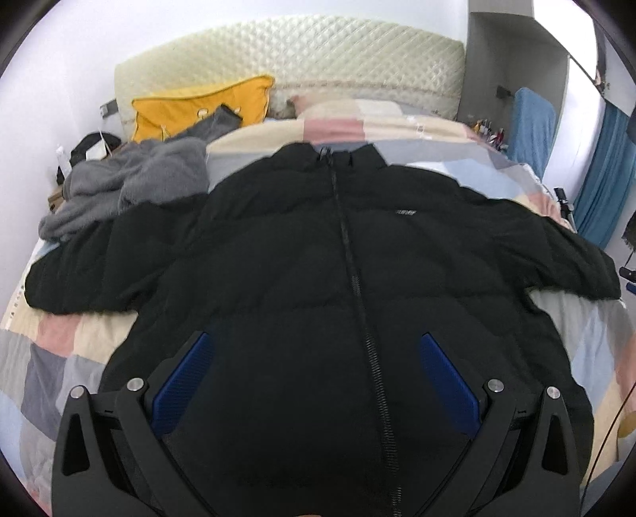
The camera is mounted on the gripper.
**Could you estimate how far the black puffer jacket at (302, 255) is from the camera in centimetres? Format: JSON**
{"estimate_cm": 27.7}

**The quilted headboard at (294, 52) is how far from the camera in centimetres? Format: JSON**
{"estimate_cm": 73.6}

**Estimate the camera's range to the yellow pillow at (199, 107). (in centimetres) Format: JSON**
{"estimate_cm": 73.8}

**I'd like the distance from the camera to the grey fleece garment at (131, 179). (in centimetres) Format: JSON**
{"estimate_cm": 37.9}

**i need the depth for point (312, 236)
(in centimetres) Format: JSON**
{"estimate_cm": 29.8}

